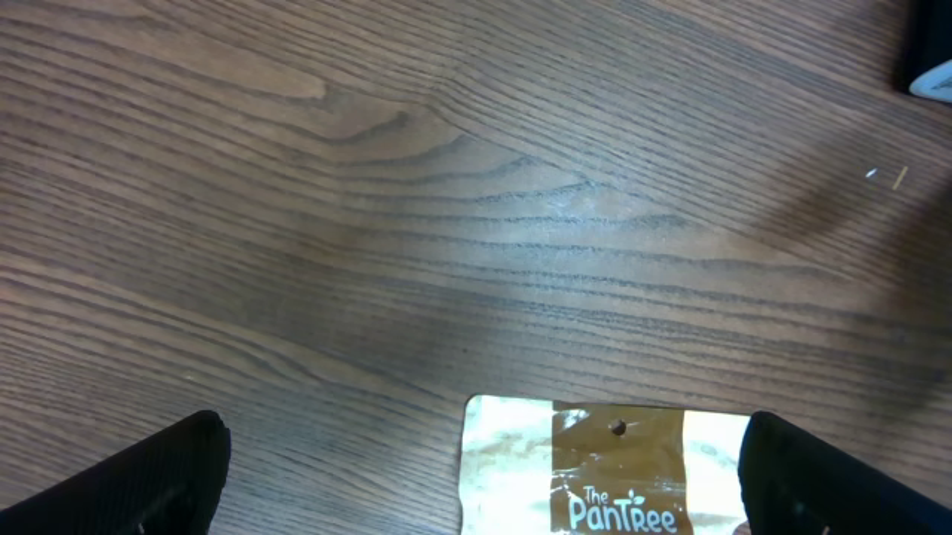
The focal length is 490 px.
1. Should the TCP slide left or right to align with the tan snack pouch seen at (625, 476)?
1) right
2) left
1) right
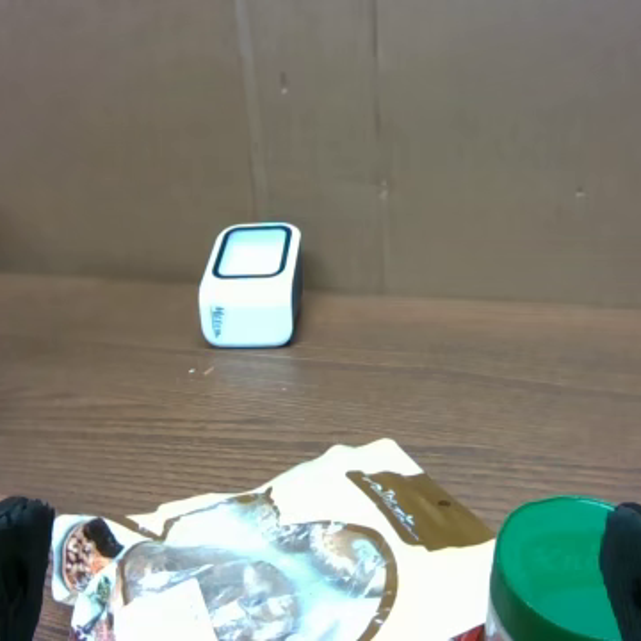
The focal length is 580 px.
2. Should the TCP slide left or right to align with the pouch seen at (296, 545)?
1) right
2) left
2) left
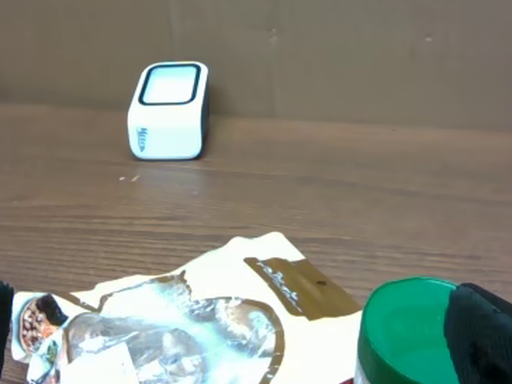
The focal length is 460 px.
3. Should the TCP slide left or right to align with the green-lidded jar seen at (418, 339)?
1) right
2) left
1) right
